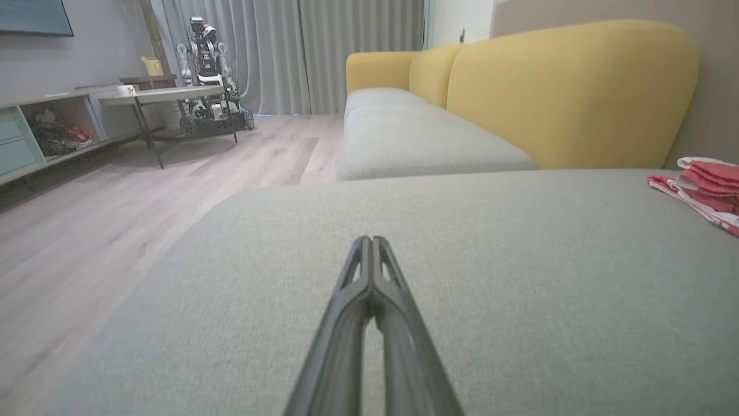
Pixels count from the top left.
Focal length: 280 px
How far is the side table seen at (162, 96) from the spot at (236, 98) (centimeters)? Answer in JSON.
=> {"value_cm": 114}
what is distance of the side table seen at (162, 96) to the camera
(Unit: centimeters) Answer in JSON.
=> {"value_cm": 186}
Check whether the distance from the camera to the spot at (470, 21) is below 300 cm. Answer in JSON.
=> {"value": true}
Tell me: the spot at (567, 54) or the spot at (95, 119), which is nearer the camera? Answer in JSON.
=> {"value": "spot at (567, 54)"}
Let me know whether the spot at (533, 255) is farther from the camera than 20 cm. Answer in JSON.
=> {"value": true}
How far is the spot at (445, 329) from me, looking through this camera (centimeters)? Answer in JSON.
=> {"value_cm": 25}
Which has more distance from the camera: the spot at (227, 24) or the spot at (236, 98)? Answer in JSON.
=> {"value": "spot at (227, 24)"}
